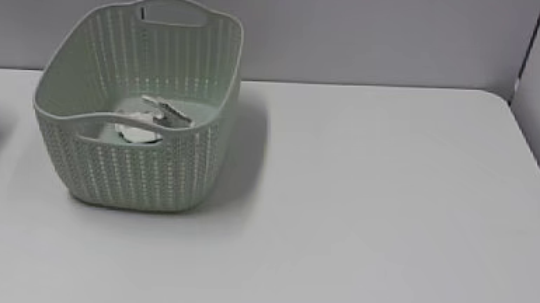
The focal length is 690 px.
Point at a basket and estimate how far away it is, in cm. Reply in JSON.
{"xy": [121, 56], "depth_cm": 66.2}
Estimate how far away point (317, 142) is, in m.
0.649
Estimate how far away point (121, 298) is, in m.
0.492
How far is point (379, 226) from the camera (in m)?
0.561
